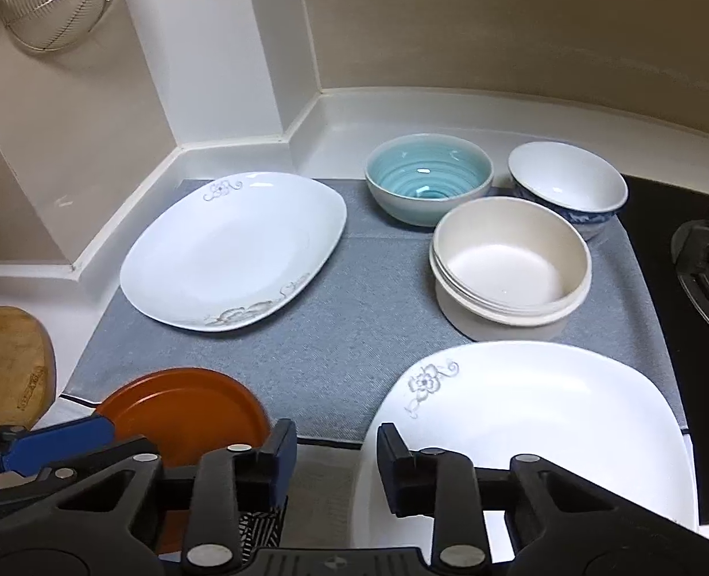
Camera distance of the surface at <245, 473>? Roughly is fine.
9 centimeters
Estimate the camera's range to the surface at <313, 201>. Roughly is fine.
41 centimeters
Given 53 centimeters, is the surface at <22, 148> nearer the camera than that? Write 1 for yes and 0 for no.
1
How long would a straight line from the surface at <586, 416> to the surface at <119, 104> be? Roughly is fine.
51 centimeters
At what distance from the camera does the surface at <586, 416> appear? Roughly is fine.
24 centimeters
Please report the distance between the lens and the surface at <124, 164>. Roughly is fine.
41 centimeters
